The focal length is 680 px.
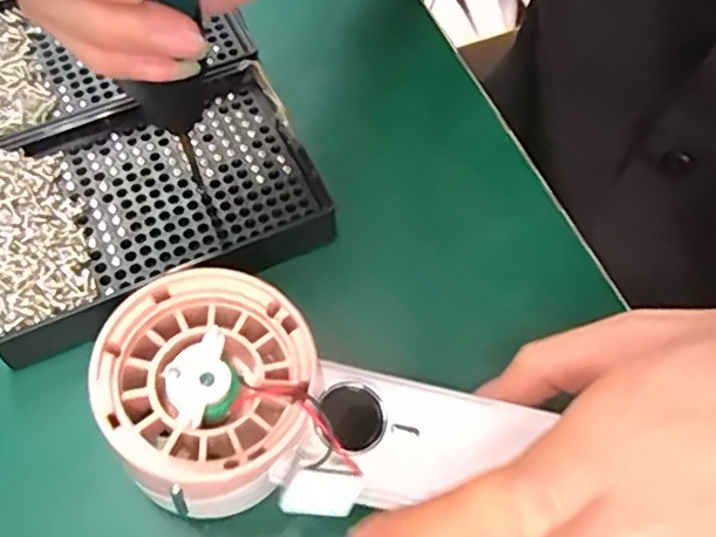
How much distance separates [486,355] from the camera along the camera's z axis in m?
0.26

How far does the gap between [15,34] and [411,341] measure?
0.23 meters

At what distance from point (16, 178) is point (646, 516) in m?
0.25

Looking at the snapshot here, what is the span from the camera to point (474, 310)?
0.27 metres

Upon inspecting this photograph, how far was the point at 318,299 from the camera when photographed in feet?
0.92

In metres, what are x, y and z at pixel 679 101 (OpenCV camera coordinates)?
(0.113, -0.059, 0.244)

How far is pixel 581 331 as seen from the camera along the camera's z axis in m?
0.23

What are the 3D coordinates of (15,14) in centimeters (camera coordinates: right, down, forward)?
(-16.3, -12.1, 31.8)

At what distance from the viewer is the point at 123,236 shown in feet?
0.86

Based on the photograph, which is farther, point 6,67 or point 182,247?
point 6,67

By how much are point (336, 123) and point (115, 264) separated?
121 mm

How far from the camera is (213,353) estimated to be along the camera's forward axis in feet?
0.67

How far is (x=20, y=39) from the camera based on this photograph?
1.014ft

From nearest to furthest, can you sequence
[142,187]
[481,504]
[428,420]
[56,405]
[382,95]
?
[481,504], [428,420], [56,405], [142,187], [382,95]

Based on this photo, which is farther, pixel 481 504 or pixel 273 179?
pixel 273 179

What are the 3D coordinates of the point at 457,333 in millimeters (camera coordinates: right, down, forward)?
(39, 26, 270)

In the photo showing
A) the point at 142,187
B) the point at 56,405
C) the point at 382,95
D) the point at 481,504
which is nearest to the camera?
the point at 481,504

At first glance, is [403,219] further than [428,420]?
Yes

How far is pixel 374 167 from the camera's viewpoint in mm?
303

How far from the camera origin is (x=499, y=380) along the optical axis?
0.23m

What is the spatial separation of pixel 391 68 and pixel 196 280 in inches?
7.05

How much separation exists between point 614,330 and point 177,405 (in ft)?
0.45

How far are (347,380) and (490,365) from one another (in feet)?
0.25
